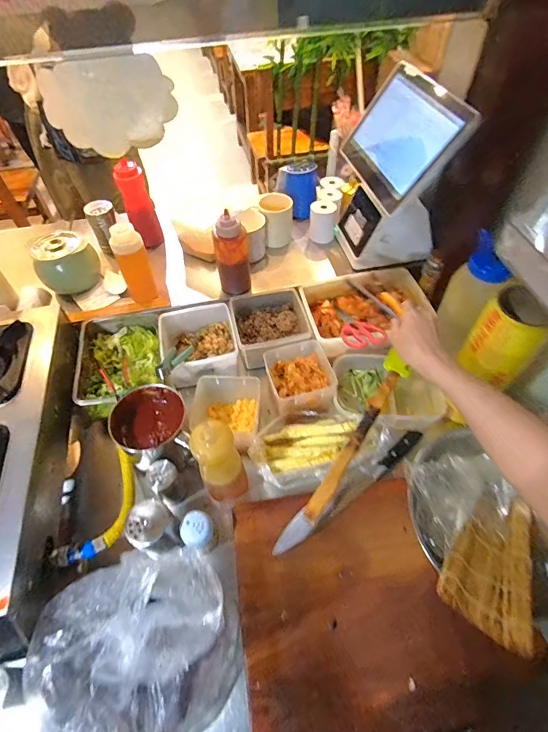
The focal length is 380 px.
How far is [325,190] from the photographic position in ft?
3.113

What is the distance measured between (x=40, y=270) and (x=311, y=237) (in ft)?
2.015

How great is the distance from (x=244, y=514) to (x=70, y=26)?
28.78 inches

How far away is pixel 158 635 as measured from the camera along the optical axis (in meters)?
0.411

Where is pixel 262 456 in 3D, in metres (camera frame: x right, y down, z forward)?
(-0.019, 0.148, 0.621)

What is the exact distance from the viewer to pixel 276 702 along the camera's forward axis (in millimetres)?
476

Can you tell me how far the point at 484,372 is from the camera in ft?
1.965

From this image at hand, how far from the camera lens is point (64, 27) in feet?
1.676

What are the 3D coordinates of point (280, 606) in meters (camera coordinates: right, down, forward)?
(0.009, 0.338, 0.537)

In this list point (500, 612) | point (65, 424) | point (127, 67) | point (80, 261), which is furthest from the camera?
point (80, 261)

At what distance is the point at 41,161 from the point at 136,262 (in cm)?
114.6

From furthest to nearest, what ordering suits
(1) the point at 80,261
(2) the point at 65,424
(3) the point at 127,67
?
(1) the point at 80,261, (2) the point at 65,424, (3) the point at 127,67

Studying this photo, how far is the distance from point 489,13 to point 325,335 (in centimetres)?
60.5

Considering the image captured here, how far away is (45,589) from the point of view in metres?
0.516

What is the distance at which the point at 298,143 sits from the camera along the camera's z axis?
2.184 meters

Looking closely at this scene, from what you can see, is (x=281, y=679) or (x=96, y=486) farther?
(x=96, y=486)

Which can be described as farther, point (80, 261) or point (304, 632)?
point (80, 261)

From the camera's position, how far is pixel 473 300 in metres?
0.696

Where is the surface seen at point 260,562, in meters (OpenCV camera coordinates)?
(-0.020, 0.293, 0.568)

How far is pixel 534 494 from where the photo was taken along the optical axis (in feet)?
1.247

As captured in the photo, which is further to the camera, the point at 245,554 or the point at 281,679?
the point at 245,554

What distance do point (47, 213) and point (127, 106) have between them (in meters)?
1.956

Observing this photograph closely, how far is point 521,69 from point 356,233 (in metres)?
0.372
